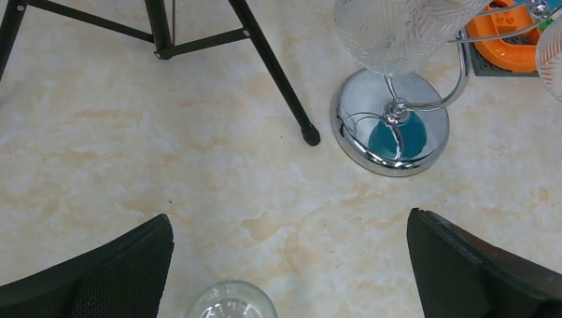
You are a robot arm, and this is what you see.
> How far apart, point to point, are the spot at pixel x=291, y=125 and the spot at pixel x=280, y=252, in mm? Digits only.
150
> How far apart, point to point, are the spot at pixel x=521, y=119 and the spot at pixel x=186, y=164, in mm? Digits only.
433
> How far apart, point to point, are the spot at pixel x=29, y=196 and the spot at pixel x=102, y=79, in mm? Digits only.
151
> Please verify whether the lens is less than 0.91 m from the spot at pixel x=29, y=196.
yes
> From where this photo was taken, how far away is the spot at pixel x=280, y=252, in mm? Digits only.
417
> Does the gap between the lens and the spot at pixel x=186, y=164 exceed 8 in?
yes
